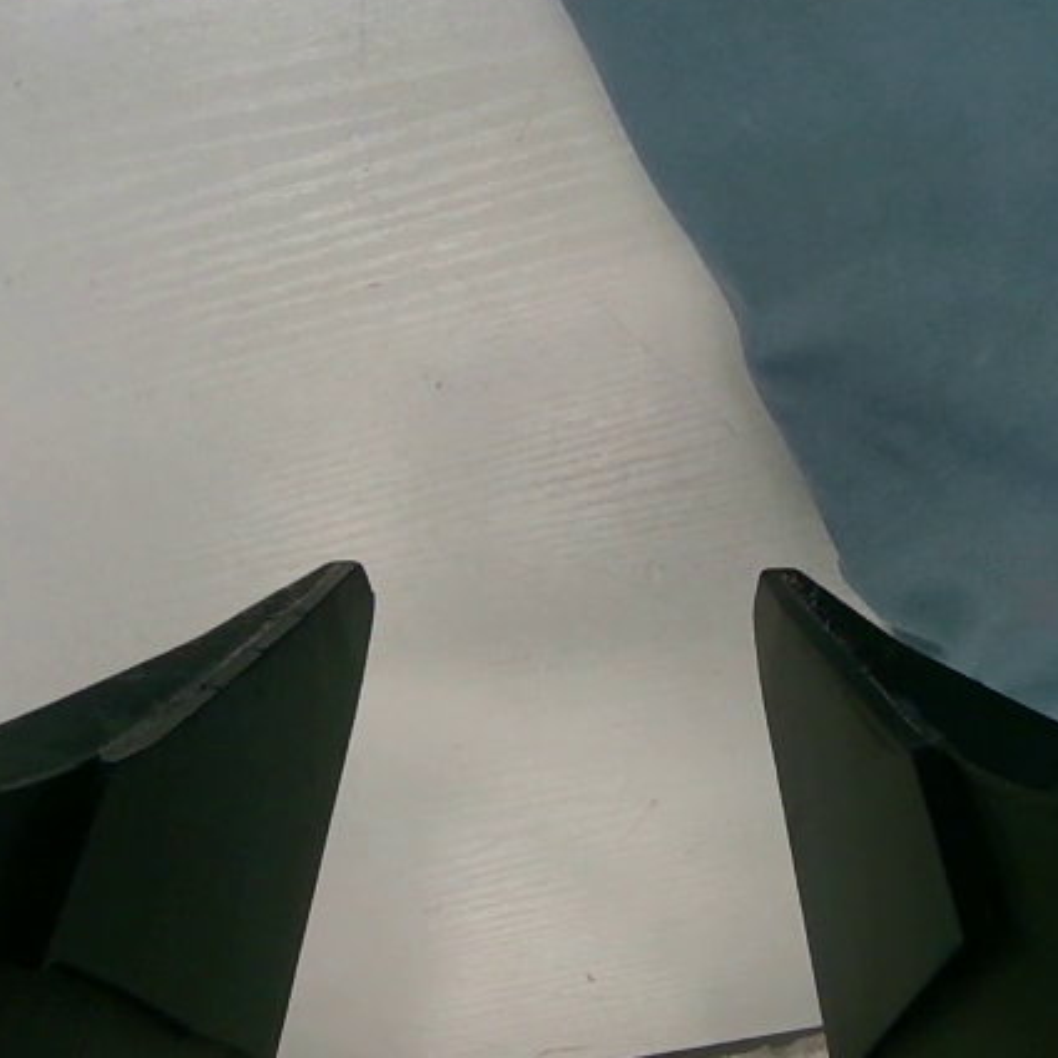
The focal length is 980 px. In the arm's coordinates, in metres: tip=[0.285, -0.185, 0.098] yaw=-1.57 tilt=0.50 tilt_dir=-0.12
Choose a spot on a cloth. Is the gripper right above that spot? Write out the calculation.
Cloth: at (1024, 150)
Where the gripper would land: (551, 416)
Error right in the picture: about 0.097 m
Error up in the picture: about 0.060 m
Picture right, in the arm's axes = (cos(yaw), sin(yaw)) = (cos(-1.57), sin(-1.57)) = (0.001, -1.000)
Picture up, in the arm's axes = (-sin(yaw), cos(yaw)) = (1.000, 0.001)
Move = error right * picture right + error up * picture up = 0.097 * (0.001, -1.000) + 0.060 * (1.000, 0.001) = (0.060, -0.097) m
New position = tip + move = (0.285, -0.185) + (0.060, -0.097) = (0.345, -0.282) m
Length of the move = sqrt(0.060^2 + (-0.097)^2) = 0.114 m
Lined up (within 0.02 m)? 0.114 >= 0.02, so no
